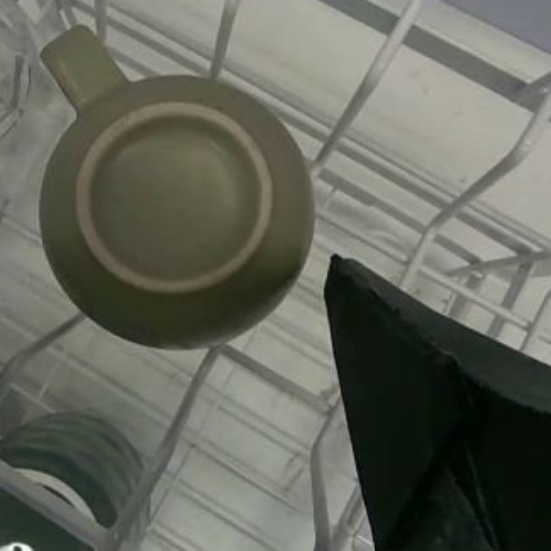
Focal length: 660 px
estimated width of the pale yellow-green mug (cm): 6.0
